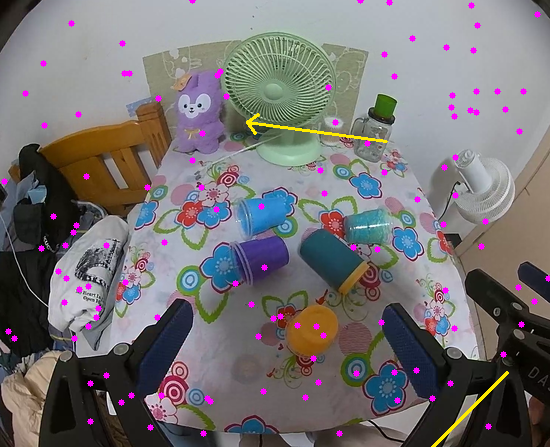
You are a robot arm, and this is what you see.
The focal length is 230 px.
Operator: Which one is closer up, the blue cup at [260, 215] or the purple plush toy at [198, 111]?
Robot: the blue cup
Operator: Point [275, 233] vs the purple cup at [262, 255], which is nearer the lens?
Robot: the purple cup at [262, 255]
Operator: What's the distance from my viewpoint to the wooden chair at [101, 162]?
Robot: 64.5 centimeters
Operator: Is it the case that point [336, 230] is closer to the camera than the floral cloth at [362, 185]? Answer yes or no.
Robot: yes
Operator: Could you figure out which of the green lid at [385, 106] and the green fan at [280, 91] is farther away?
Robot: the green lid
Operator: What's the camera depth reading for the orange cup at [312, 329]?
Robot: 25.6 centimeters
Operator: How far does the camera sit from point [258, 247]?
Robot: 34.6 centimeters
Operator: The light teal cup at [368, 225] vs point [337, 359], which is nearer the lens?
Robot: point [337, 359]
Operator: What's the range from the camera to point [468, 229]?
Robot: 115.1 centimeters
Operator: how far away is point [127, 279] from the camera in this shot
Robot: 36.9 centimeters
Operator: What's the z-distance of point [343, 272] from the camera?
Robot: 33.4 centimeters
